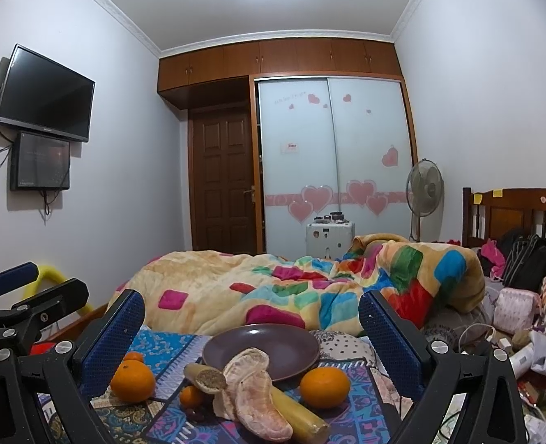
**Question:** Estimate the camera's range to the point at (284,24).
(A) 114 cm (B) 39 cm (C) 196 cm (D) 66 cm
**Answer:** C

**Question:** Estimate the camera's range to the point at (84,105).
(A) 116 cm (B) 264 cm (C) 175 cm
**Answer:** A

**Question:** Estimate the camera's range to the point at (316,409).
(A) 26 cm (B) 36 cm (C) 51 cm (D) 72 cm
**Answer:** A

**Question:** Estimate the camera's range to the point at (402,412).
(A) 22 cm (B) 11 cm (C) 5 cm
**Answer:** A

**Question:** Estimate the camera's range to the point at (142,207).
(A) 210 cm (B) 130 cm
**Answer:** A

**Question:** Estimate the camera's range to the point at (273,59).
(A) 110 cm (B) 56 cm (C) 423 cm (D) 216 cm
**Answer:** D

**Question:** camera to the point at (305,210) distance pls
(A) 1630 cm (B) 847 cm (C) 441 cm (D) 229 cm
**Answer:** D

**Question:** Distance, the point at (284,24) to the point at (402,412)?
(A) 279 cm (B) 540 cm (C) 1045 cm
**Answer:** A

